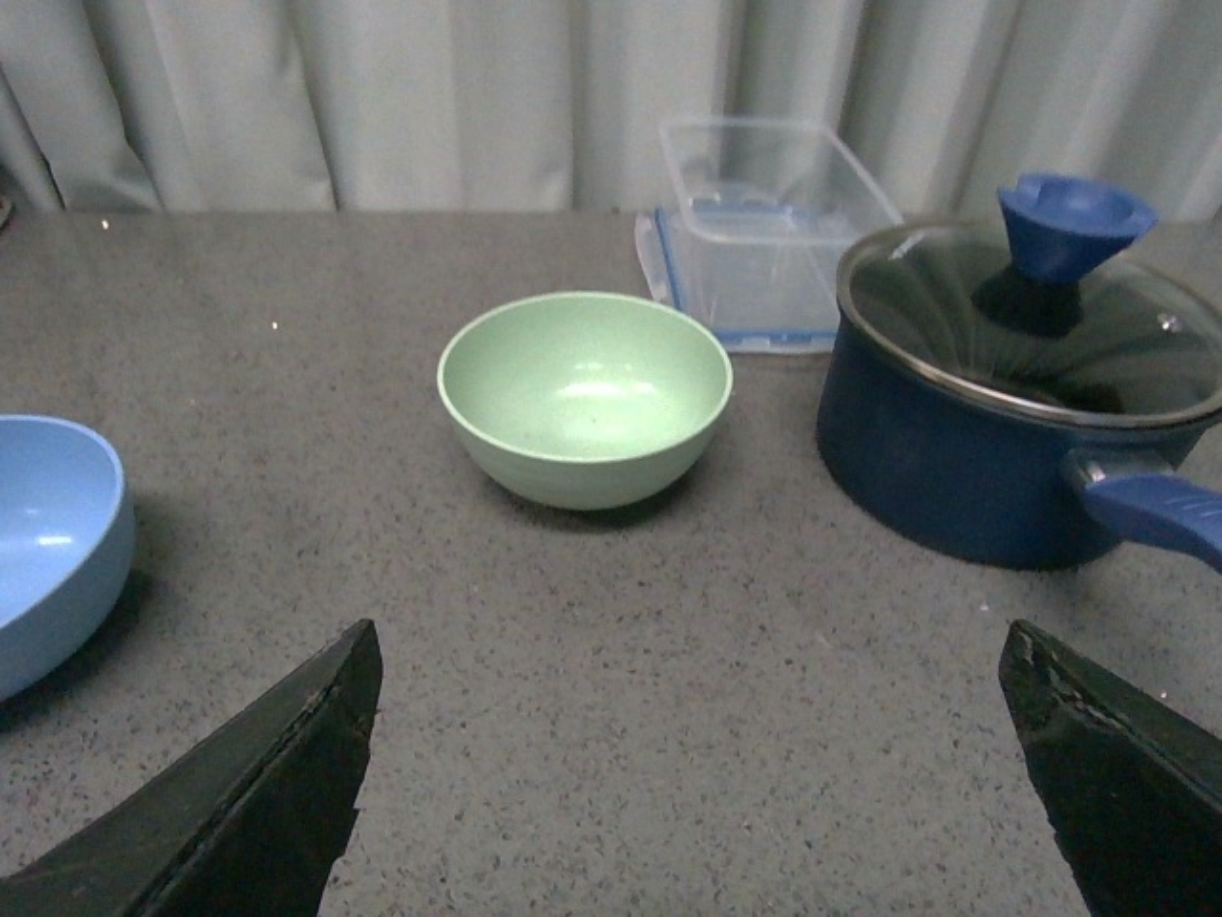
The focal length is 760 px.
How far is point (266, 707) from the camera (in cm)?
8.0
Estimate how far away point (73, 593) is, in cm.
26.1
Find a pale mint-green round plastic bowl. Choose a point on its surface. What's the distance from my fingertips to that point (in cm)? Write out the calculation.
Where the fingertips would meet: at (671, 639), depth ≈ 10.0 cm
Pale mint-green round plastic bowl: at (583, 396), depth ≈ 40.7 cm
Ahead = object depth - fingertip depth = 40.7 - 10.0 = 30.7 cm
Right of the fingertips ≈ -2.3 cm
Down from the fingertips ≈ -6.1 cm
Distance = √(ahead² + right² + down²) = √(30.7² + (-2.3)² + (-6.1)²) = 31.4 cm
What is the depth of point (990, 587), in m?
0.343
